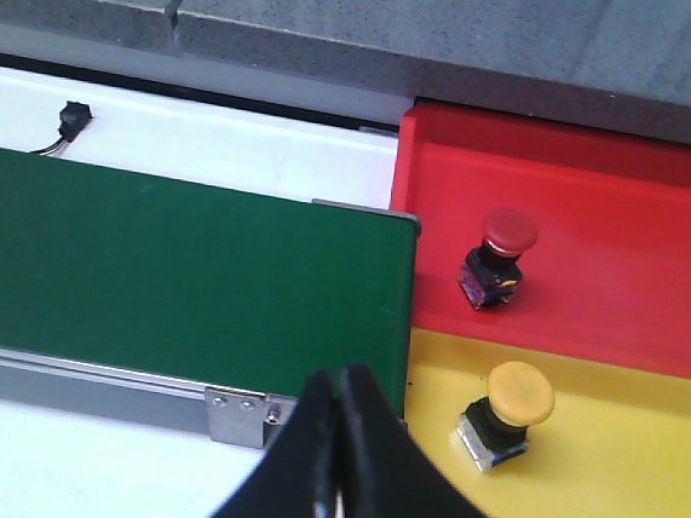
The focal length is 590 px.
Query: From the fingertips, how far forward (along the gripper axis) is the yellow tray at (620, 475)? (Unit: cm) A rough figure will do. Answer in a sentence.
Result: In the gripper's forward direction, the gap from the tips to the yellow tray at (620, 475) measures 22 cm.
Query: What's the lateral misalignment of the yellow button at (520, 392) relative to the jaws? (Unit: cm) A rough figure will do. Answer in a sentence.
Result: The left-right offset of the yellow button at (520, 392) with respect to the end effector is 10 cm to the right.
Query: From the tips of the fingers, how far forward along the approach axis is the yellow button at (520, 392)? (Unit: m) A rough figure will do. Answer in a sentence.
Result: Along where the gripper points, the separation between its tips and the yellow button at (520, 392) is 0.19 m.
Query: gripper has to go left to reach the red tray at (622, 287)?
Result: No
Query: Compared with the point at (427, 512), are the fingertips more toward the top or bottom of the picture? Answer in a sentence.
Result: The fingertips are closer to the top edge than the point at (427, 512).
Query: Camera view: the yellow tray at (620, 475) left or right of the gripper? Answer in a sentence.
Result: From the hand's current position, the yellow tray at (620, 475) is to the right.
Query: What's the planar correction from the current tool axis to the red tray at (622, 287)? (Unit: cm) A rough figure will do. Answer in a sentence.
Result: The alignment correction needed for the red tray at (622, 287) in the gripper's own frame is 23 cm to the right and 13 cm down.
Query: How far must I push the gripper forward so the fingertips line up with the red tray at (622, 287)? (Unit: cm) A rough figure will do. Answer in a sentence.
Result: Moving straight along its axis, the tool tip reaches the level of the red tray at (622, 287) after 35 cm.
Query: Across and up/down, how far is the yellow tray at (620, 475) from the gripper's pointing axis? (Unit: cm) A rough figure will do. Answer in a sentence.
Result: To center the yellow tray at (620, 475) on the tool axis, the gripper moves 18 cm to the right and 20 cm down.
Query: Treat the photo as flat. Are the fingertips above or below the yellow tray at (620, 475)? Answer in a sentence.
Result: The fingertips appear above the yellow tray at (620, 475) in the photo.
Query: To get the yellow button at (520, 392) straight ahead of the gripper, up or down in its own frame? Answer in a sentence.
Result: For pointing at the yellow button at (520, 392), the required vertical shift in gripper coordinates is down.
